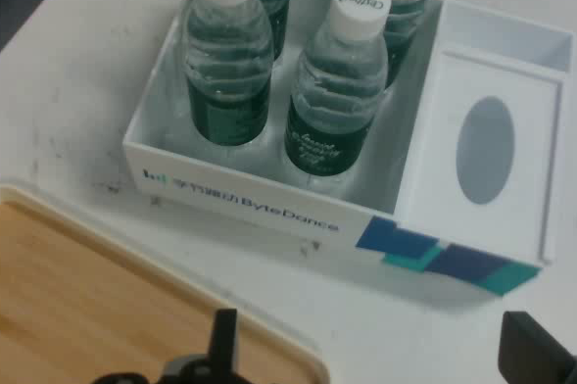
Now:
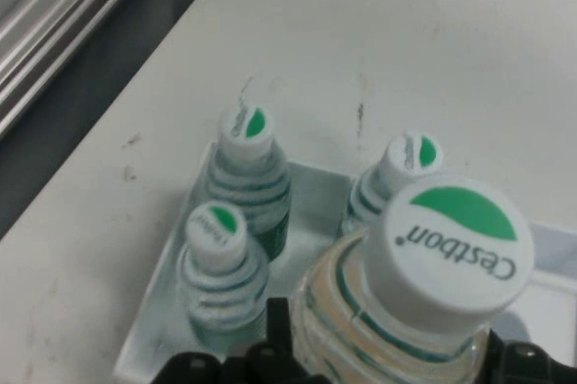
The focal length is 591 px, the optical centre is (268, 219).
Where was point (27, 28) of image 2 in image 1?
out of view
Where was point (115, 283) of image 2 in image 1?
[115, 91]
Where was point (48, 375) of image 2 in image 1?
[55, 171]
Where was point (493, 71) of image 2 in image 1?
out of view
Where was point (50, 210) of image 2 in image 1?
[47, 23]
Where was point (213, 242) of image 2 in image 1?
out of view
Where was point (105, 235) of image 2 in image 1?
[103, 48]
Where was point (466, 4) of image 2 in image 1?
out of view
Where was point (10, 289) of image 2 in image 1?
[12, 94]
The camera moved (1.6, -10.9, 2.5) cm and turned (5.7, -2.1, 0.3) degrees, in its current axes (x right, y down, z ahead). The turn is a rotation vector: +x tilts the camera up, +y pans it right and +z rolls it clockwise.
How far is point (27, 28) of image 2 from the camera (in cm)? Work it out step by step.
Match in image 1: out of view, so can't triangulate
Depth ≈ 59.3 cm
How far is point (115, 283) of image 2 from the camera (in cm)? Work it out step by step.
Match in image 1: (115, 91)
Lens distortion: small
Corrected for the turn = (115, 91) rotated by (-5.7, 2.1, -0.3) degrees = (140, 153)
Shift in y = 153 − 283 = -130 px
Pixels from centre = 153 − 219 = -66 px
Depth = (focal length × move down − pixels from centre × move ahead) ÷ shift = (591 × (-10.9) − (-66) × 2.5) ÷ (-130) = (-6441.9 − (-165)) ÷ (-130) = -6276.9 ÷ (-130) = 48.3 cm
